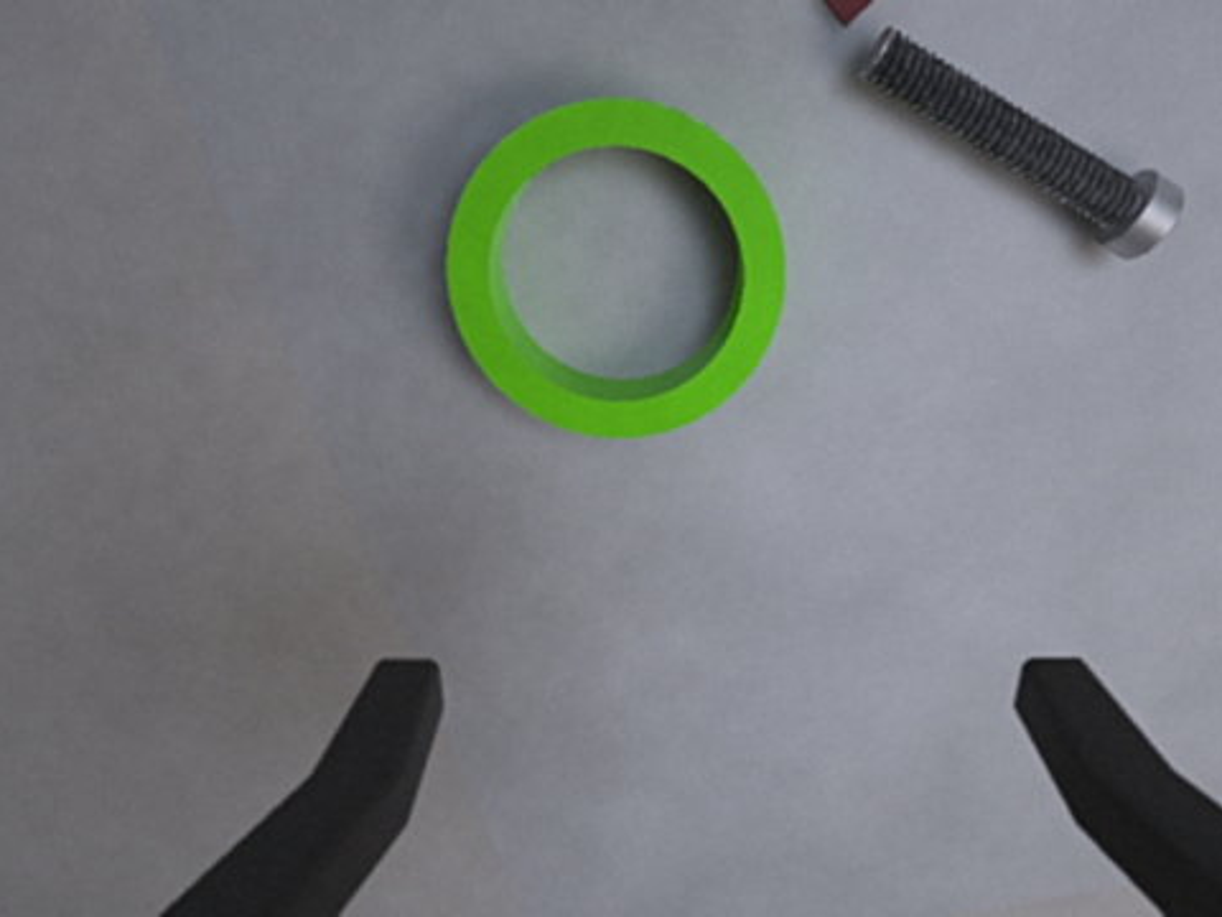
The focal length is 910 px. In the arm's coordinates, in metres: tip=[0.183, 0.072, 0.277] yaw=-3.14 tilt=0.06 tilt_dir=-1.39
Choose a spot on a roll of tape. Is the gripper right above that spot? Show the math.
Roll of tape: pixel (558, 380)
Spot straight below the gripper: (691, 328)
Offset right in the picture: about -0.042 m
Offset up in the picture: about -0.013 m
Picture right, in the arm's axes = (cos(yaw), sin(yaw)) = (cos(-3.14), sin(-3.14)) = (-1.000, -0.002)
Picture up, in the arm's axes = (-sin(yaw), cos(yaw)) = (0.002, -1.000)
Move = offset right * picture right + offset up * picture up = -0.042 * (-1.000, -0.002) + (-0.013) * (0.002, -1.000) = (0.042, 0.013) m
Goal = tip + move = (0.183, 0.072) + (0.042, 0.013) = (0.225, 0.085) m
Length of the move = sqrt(0.042^2 + 0.013^2) = 0.044 m
Lined up (within 0.02 m)? 0.044 >= 0.02, so no
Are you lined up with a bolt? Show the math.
Bolt: pixel (1029, 146)
Spot straight below the gripper: (691, 328)
Offset right in the picture: about 0.095 m
Offset up in the picture: about 0.058 m
Picture right, in the arm's axes = (cos(yaw), sin(yaw)) = (cos(-3.14), sin(-3.14)) = (-1.000, -0.002)
Picture up, in the arm's axes = (-sin(yaw), cos(yaw)) = (0.002, -1.000)
Move = offset right * picture right + offset up * picture up = 0.095 * (-1.000, -0.002) + 0.058 * (0.002, -1.000) = (-0.095, -0.058) m
Goal = tip + move = (0.183, 0.072) + (-0.095, -0.058) = (0.088, 0.014) m
Length of the move = sqrt((-0.095)^2 + (-0.058)^2) = 0.111 m
Lined up (within 0.02 m)? 0.111 >= 0.02, so no
